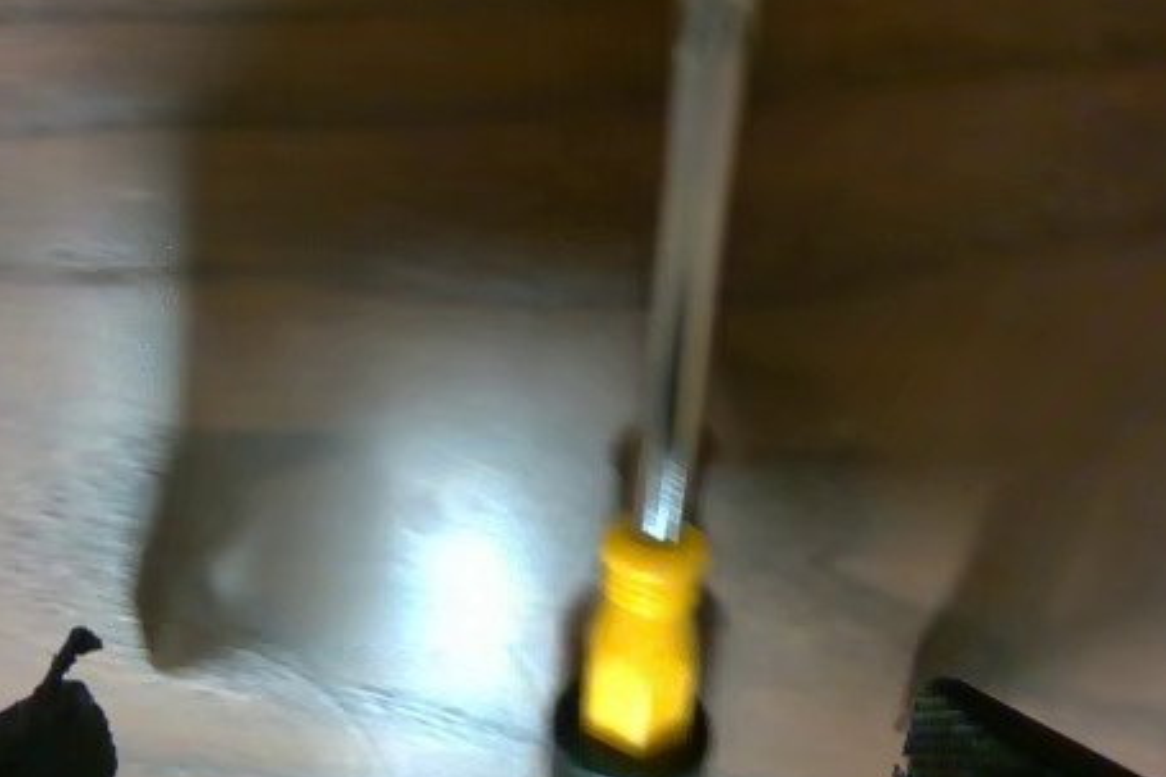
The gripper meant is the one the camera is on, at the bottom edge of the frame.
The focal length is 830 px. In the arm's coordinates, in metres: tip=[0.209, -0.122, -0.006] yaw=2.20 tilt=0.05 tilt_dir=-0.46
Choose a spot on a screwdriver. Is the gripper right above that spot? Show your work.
Screwdriver: pixel (629, 716)
Going straight down, the gripper lands at: (502, 692)
Error right in the picture ≈ 0.014 m
Error up in the picture ≈ 0.011 m, ignoring height (the point only appears below the landing spot because of the viewpoint)
Picture right, in the arm's axes = (cos(yaw), sin(yaw)) = (cos(2.20), sin(2.20)) = (-0.589, 0.808)
Picture up, in the arm's axes = (-sin(yaw), cos(yaw)) = (-0.808, -0.589)
Move = error right · picture right + error up · picture up = 0.014 · (-0.589, 0.808) + 0.011 · (-0.808, -0.589) = (-0.017, 0.005) m
Target = tip + move = (0.209, -0.122) + (-0.017, 0.005) = (0.192, -0.117) m
Distance to move = √((-0.017)² + 0.005²) = 0.018 m
Lined up (within 0.02 m)? 0.018 < 0.02, so yes
